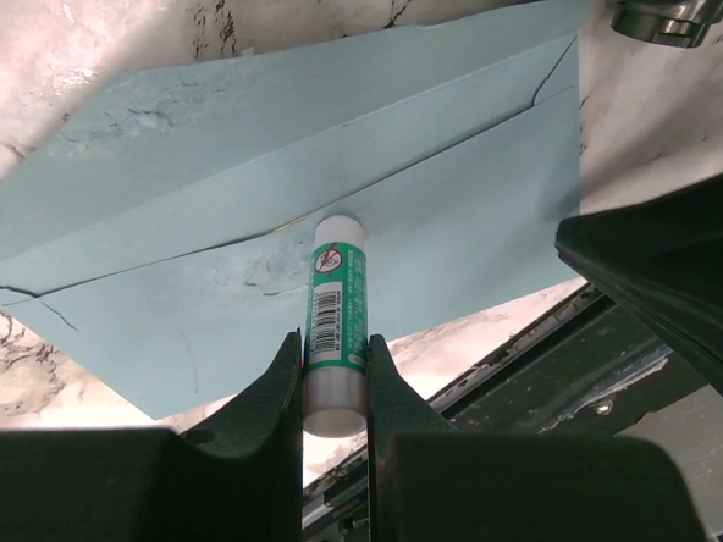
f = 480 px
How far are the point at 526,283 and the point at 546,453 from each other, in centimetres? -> 19.2 cm
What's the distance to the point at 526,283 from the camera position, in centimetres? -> 21.4 cm
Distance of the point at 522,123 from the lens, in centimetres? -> 16.0 cm
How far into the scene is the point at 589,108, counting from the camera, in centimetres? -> 16.0 cm
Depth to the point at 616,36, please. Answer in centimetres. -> 14.5 cm
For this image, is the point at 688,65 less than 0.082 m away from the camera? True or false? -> false
